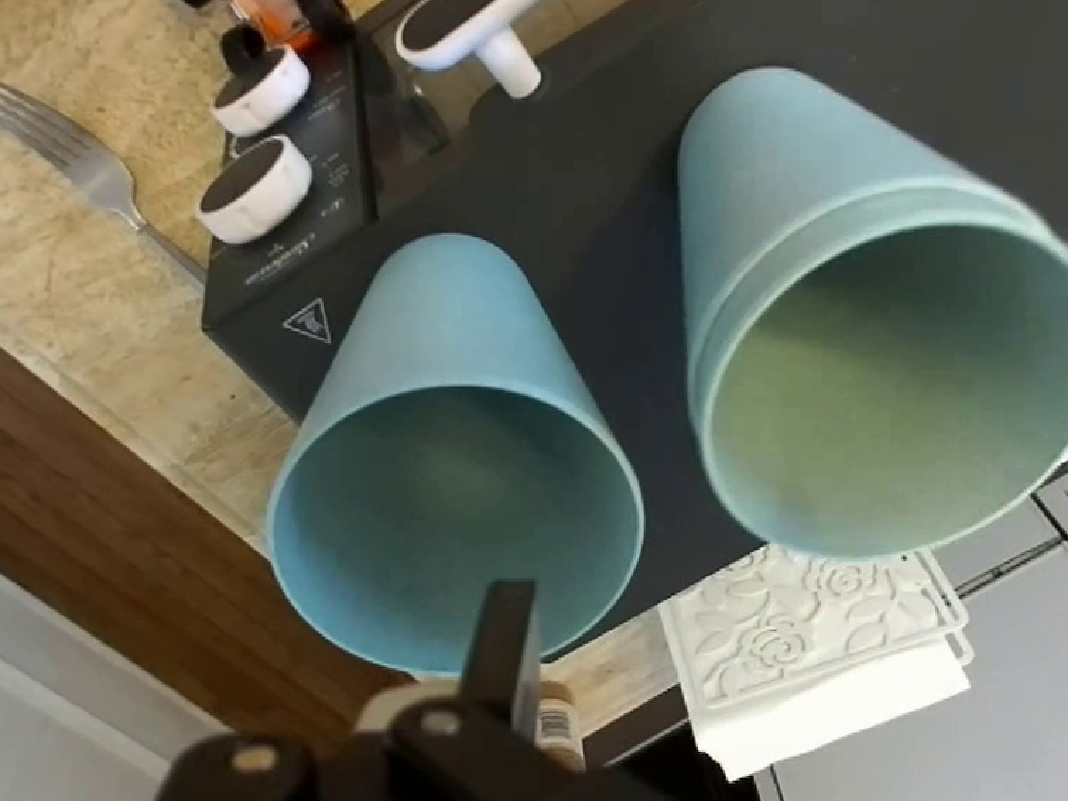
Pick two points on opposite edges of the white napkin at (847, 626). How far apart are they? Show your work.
Actual size ~ 16.1 cm
Endpoints: (682, 690), (949, 588)
Apparent size = sqrt((949 - 682)**2 + (690 - 588)**2) = 286 px
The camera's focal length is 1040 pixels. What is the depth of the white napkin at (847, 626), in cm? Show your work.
Depth = focal length * actual size / apparent size = 1040 * 16.1 / 286 = 58.5 cm
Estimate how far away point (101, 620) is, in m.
1.812
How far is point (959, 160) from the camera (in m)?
0.347
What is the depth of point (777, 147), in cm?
24.2
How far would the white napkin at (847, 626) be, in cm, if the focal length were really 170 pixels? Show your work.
Depth = focal length * actual size / apparent size = 170 * 16.1 / 286 = 9.6 cm
